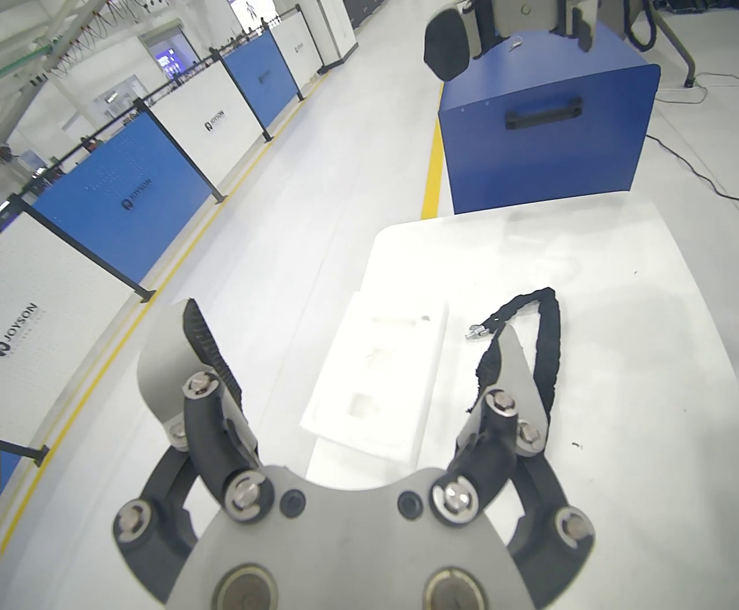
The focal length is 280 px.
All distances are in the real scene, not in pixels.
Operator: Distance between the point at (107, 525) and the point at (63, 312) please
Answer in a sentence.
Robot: The 3D distance between the point at (107, 525) and the point at (63, 312) comes to 165 cm.
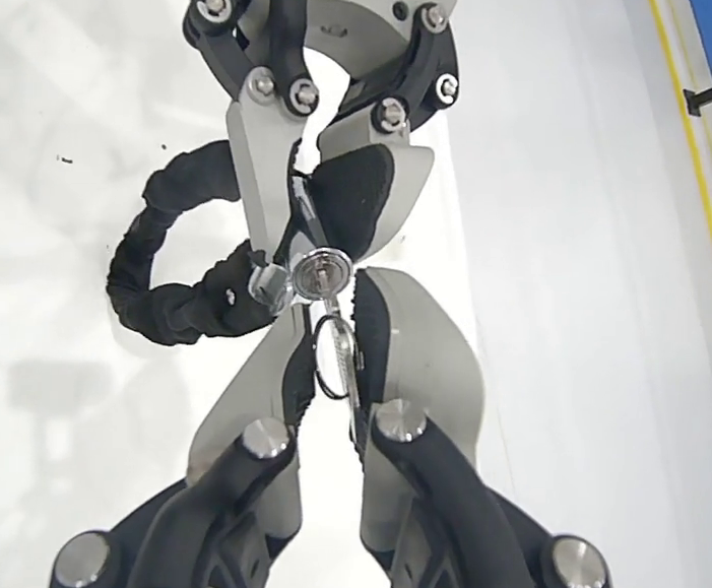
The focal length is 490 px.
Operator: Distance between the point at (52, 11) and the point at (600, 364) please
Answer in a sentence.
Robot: The 3D distance between the point at (52, 11) and the point at (600, 364) comes to 188 cm.
